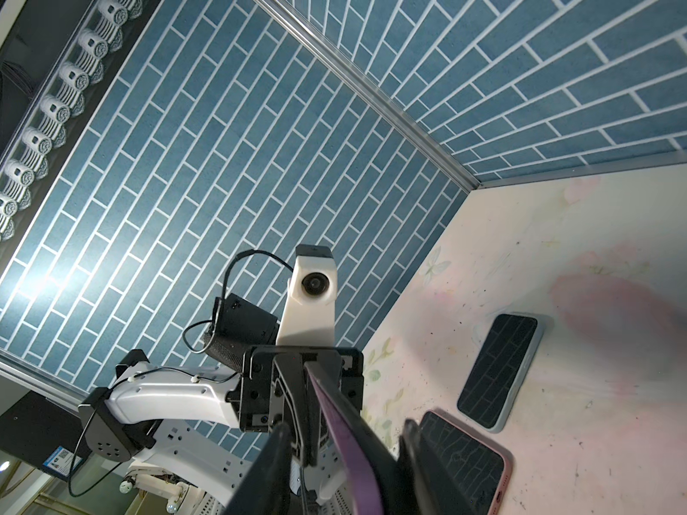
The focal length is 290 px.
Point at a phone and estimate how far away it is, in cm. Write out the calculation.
Position in the image: (512, 340)
Edges: (476, 423), (522, 315)
Span in the image = √((522 - 476)² + (423 - 315)²) = 117 px
Real span ≈ 14.8 cm
Distance = focal length × real span / span in the image = 290 × 14.8 / 117 = 36.7 cm
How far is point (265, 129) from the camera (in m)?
0.707
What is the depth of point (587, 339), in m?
0.325
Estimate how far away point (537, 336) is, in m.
0.369
